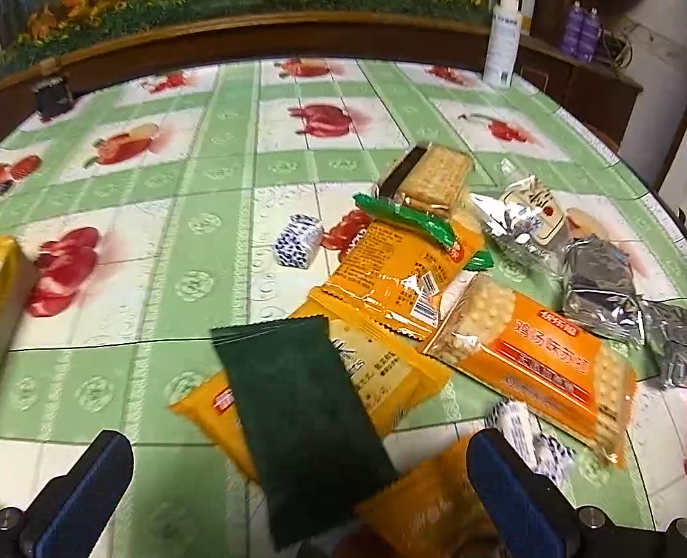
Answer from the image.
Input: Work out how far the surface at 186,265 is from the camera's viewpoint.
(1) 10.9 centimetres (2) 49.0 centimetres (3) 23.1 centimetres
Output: 3
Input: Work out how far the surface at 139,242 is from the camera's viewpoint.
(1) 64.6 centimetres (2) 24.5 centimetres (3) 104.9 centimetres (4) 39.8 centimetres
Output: 2
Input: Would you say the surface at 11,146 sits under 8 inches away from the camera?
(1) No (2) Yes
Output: 1
